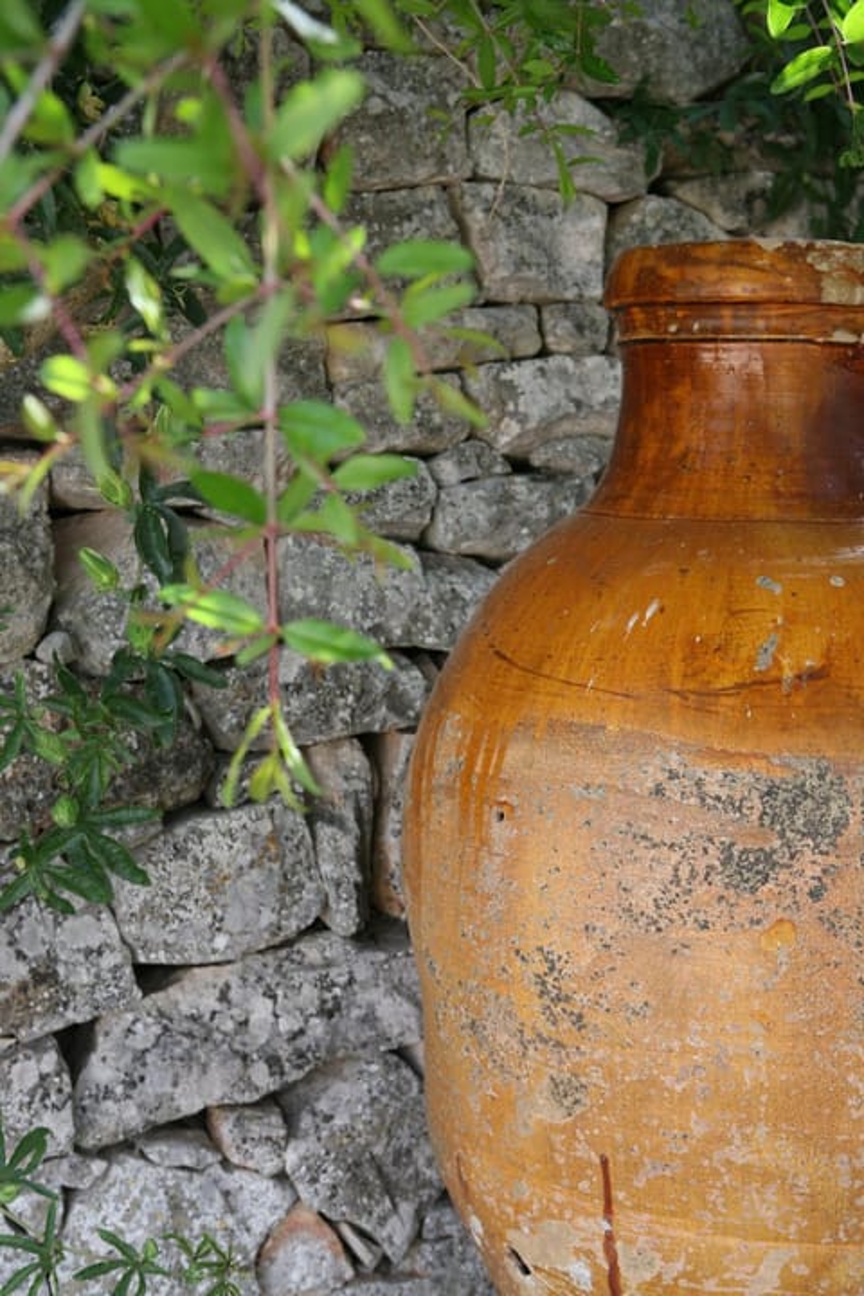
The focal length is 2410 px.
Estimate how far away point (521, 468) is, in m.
2.51
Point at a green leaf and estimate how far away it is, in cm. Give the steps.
Pixel: (330, 643)
Edge pixels: (279, 630), (389, 659)
Size in pixels = sqrt((389 - 279)^2 + (659 - 630)^2) = 114 px
Physical size: about 5.2 cm
Depth = focal length * physical size / size in pixels = 2410 * 5.2 / 114 = 109.9 cm
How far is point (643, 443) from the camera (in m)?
1.87
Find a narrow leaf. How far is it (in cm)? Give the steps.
Pixel: (314, 112)
Edge pixels: (272, 153), (357, 72)
Size in pixels = sqrt((357 - 272)^2 + (153 - 72)^2) = 117 px
Physical size: about 4.7 cm
Depth = focal length * physical size / size in pixels = 2410 * 4.7 / 117 = 96.8 cm
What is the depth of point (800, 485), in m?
1.80
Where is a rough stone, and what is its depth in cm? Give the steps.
Pixel: (242, 1034)
Edge pixels: (76, 1095), (411, 969)
Size in pixels = sqrt((411 - 76)^2 + (1095 - 969)^2) = 358 px
Physical size: about 34.7 cm
Depth = focal length * physical size / size in pixels = 2410 * 34.7 / 358 = 233.6 cm
